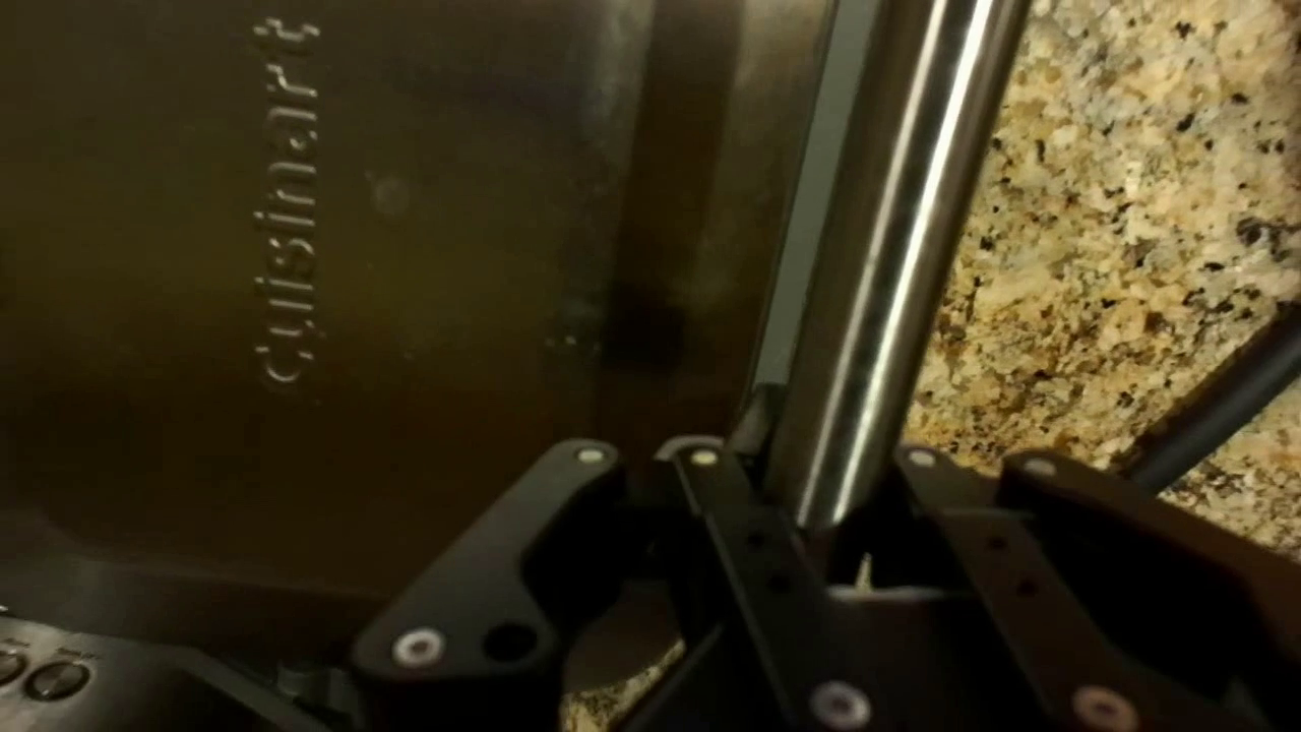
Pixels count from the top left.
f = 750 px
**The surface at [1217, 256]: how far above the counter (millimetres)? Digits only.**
0

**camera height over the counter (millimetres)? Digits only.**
330

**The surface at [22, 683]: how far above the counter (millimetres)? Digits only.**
101

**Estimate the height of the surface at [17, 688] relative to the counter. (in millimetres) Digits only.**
103

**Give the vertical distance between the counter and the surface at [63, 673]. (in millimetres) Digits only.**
95

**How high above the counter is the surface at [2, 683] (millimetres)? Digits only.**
102

